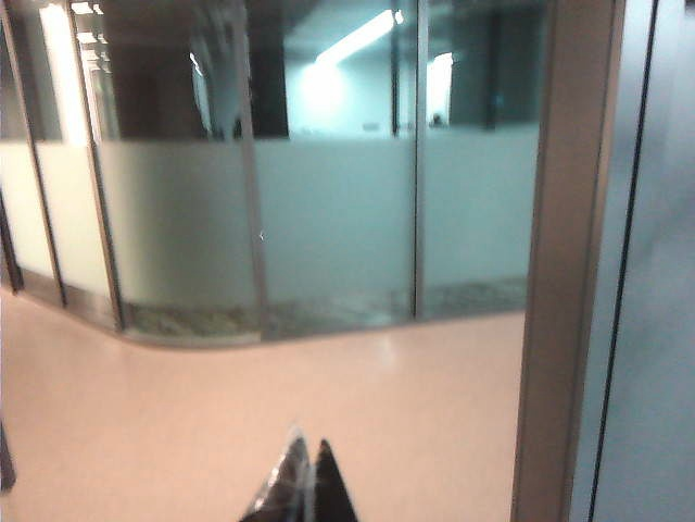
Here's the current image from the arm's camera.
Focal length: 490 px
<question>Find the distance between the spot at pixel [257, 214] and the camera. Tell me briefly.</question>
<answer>The spot at pixel [257, 214] sits about 8.9ft away.</answer>
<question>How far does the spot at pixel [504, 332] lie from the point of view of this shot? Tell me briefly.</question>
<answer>Looks like 9.4ft.</answer>
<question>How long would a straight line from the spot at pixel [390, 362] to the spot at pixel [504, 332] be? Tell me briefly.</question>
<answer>About 2.6ft.</answer>
